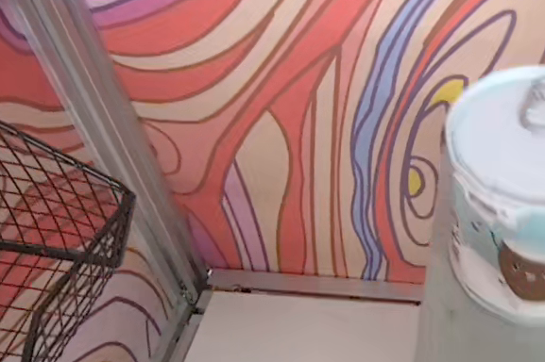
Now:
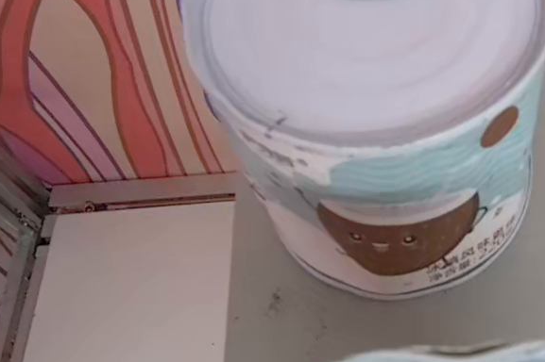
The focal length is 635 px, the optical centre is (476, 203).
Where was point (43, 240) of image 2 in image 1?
[197, 310]
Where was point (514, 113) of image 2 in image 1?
out of view
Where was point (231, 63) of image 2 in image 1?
[470, 157]
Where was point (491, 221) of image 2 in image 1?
out of view
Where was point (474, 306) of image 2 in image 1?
out of view
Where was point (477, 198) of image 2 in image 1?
out of view
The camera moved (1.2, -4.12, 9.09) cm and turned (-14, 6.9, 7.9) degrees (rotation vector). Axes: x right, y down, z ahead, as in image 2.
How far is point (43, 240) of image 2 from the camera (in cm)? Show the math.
Same point in image 1: (197, 310)
Lens distortion: small, but non-square pixels can throw off triangulation
Depth ≈ 57.8 cm
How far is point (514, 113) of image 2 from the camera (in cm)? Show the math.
Same point in image 1: out of view, so can't triangulate
Depth ≈ 12.3 cm
